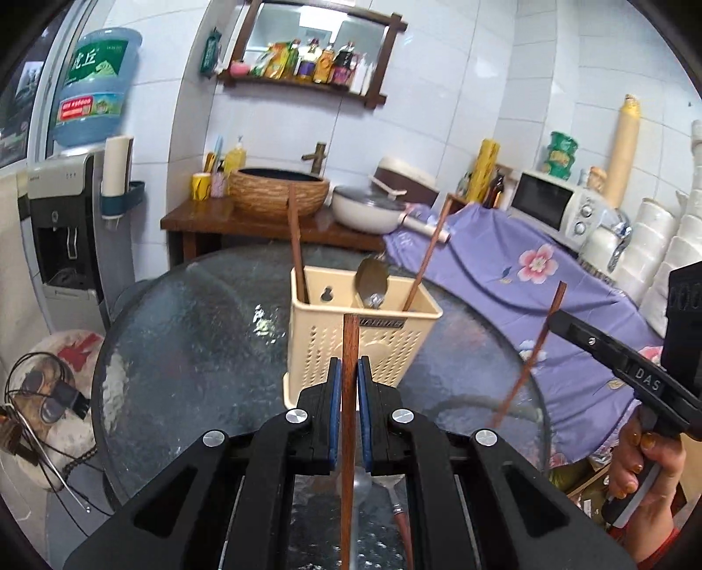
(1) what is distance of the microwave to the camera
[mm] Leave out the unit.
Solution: 811
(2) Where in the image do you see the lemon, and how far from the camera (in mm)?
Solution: not in this picture
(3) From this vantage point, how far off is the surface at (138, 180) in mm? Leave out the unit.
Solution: 651
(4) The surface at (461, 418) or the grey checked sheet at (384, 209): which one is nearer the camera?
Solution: not found
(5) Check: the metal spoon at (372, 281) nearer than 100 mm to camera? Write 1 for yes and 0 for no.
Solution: 0
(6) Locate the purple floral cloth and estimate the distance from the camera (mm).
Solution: (518, 272), 843 mm
